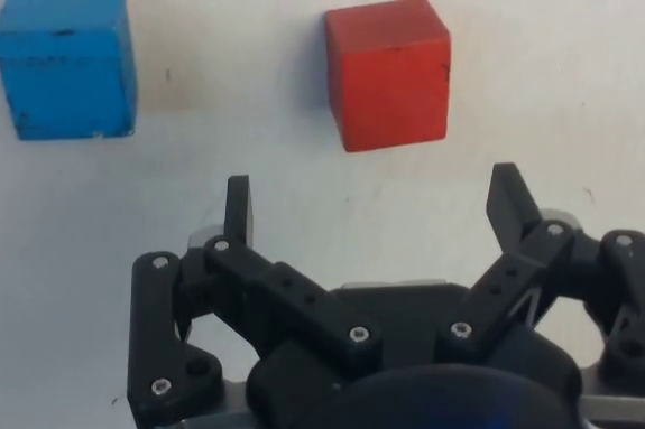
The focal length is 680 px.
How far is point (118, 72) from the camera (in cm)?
28.3
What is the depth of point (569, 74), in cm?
36.2
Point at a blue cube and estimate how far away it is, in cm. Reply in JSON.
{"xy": [65, 56], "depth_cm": 27.7}
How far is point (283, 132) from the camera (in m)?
0.37
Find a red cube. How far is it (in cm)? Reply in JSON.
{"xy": [389, 49], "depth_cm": 28.8}
